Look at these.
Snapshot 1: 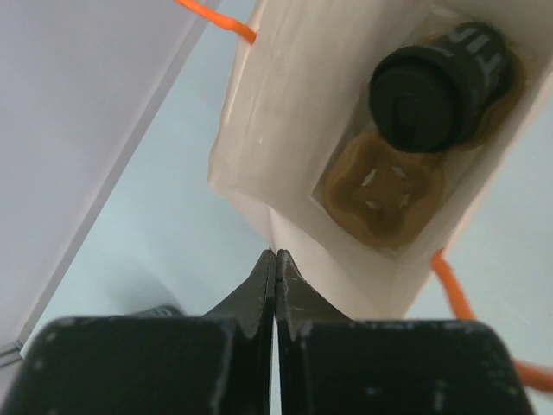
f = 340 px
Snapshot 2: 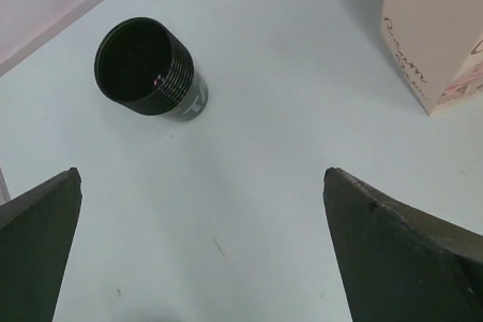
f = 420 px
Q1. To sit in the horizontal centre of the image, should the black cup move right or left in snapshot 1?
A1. Left

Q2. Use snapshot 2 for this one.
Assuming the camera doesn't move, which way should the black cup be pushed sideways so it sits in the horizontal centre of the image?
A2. Right

